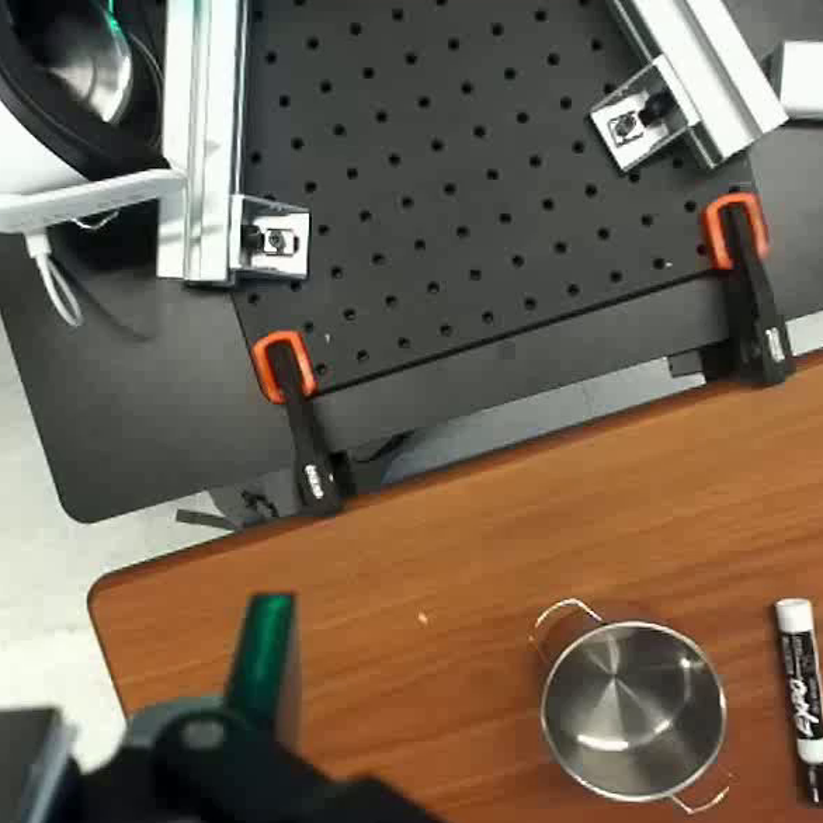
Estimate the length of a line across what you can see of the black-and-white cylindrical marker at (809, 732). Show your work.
True size ≈ 12.7 cm
Endpoints: (791, 598), (820, 807)
Size in pixels = √((820 - 791)² + (807 - 598)²) = 211 px
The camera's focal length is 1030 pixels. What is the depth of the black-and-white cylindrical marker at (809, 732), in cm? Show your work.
Depth = focal length · true size / size in pixels = 1030 · 12.7 / 211 = 62.0 cm
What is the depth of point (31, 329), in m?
0.654
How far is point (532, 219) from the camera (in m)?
0.624
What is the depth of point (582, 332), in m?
0.635
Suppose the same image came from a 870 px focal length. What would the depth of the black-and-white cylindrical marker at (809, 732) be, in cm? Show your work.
Depth = focal length · true size / size in pixels = 870 · 12.7 / 211 = 52.4 cm
